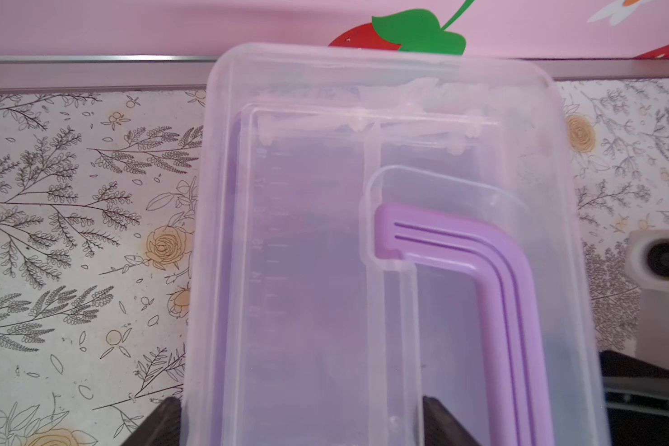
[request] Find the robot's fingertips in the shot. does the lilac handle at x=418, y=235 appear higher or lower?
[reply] Higher
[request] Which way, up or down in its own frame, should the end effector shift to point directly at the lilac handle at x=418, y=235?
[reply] Up
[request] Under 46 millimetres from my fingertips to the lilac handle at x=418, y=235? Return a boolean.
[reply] False
